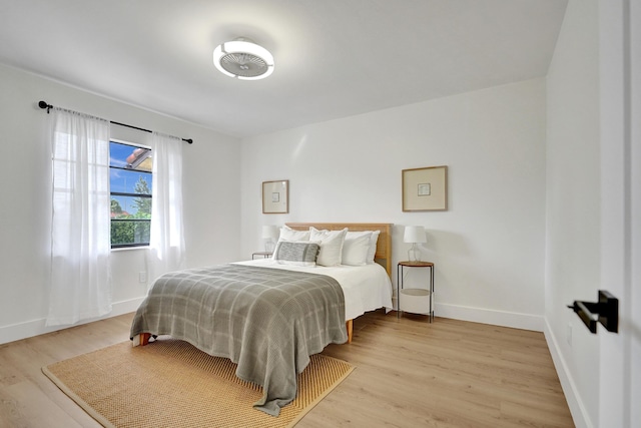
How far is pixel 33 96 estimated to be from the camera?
3.14 meters

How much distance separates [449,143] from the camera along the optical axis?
367 cm

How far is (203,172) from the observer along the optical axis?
4914 mm

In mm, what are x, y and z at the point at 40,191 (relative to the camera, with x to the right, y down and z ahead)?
(-2934, -231, 3178)

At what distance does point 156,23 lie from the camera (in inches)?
90.7

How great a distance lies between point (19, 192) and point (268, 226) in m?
2.94

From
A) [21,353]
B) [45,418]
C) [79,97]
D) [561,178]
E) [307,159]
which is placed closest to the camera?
[45,418]

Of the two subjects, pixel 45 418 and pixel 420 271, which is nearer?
pixel 45 418

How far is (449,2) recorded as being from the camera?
2.09 m

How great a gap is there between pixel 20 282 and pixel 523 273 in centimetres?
518

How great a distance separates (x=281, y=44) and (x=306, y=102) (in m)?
1.30

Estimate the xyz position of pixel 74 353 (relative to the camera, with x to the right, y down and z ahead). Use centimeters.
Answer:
(-217, 123, 268)

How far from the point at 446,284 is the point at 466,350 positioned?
102cm

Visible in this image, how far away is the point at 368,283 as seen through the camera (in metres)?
3.32

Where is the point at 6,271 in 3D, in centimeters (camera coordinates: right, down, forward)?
(-307, 56, 296)

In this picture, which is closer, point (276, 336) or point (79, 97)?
point (276, 336)

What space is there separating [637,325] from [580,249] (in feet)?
4.77

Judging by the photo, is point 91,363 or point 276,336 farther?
point 91,363

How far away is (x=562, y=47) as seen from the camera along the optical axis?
2312 mm

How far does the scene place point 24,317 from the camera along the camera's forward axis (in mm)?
3061

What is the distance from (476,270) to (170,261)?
13.0 ft

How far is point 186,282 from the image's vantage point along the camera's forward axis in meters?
2.69

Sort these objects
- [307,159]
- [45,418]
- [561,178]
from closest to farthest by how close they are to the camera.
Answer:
[45,418]
[561,178]
[307,159]
